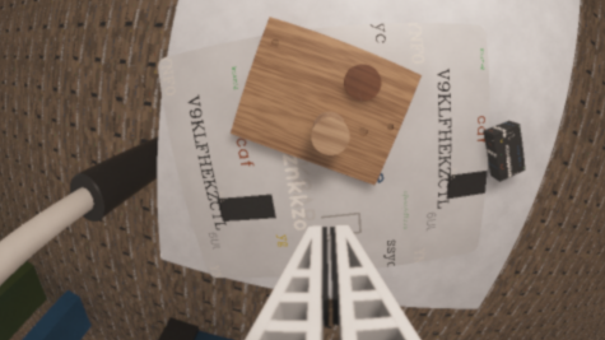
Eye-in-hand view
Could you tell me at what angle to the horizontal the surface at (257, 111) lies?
0°
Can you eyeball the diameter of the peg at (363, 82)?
0.043 metres
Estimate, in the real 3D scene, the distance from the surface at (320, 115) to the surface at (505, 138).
0.248 metres
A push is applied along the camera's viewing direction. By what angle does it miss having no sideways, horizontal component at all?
19°
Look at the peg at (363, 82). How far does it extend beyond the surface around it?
0.008 metres
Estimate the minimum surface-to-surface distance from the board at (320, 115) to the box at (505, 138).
0.120 metres
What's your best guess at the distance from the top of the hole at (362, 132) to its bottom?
0.005 metres
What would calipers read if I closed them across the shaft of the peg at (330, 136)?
0.039 metres
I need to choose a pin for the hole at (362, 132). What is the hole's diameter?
0.012 metres
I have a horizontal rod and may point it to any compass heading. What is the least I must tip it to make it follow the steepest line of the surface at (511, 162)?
0°
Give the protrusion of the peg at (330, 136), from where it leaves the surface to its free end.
0.054 metres
